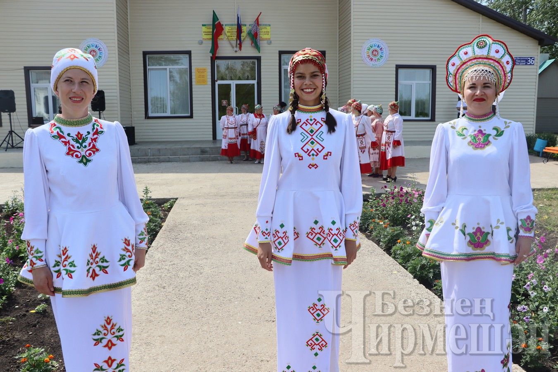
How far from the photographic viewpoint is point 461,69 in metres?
2.82

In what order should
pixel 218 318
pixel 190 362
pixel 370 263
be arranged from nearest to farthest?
pixel 190 362, pixel 218 318, pixel 370 263

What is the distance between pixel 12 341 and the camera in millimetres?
3605

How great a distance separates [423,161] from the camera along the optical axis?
15164 mm

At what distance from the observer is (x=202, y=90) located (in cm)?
1839

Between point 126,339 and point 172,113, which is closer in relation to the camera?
point 126,339

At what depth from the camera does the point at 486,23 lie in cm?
1739

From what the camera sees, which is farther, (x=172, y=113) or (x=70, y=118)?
(x=172, y=113)

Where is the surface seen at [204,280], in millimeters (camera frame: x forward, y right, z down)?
(4883, -750, 946)

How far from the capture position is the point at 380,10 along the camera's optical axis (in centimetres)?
1694

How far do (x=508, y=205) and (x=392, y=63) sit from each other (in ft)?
50.8

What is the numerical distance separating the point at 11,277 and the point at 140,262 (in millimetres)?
2681

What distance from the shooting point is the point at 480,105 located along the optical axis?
8.91 feet

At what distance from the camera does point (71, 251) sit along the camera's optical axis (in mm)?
2309

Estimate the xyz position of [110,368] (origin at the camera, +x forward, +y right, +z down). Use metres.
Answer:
(2.43, -0.84, 0.91)

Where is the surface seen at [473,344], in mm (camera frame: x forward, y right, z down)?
(2701, 1080, 880)

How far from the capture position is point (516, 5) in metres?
37.5

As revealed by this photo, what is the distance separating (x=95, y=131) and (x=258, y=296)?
2496 millimetres

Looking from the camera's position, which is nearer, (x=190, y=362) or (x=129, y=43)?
(x=190, y=362)

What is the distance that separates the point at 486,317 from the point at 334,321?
2.71ft

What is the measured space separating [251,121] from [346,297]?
1153 centimetres

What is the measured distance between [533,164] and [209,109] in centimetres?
1120

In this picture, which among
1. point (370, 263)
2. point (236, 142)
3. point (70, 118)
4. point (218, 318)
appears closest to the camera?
point (70, 118)
